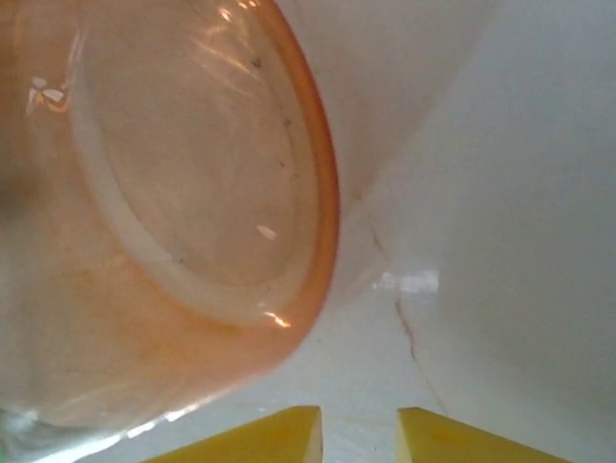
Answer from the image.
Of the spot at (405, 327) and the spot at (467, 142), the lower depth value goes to the spot at (467, 142).
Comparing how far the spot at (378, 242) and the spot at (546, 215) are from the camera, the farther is the spot at (378, 242).
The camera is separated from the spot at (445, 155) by nine centimetres.
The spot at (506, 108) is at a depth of eight centimetres.
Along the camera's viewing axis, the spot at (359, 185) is ten centimetres out.
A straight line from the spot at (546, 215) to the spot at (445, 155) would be two centimetres long.
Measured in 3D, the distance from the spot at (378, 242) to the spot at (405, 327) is two centimetres.
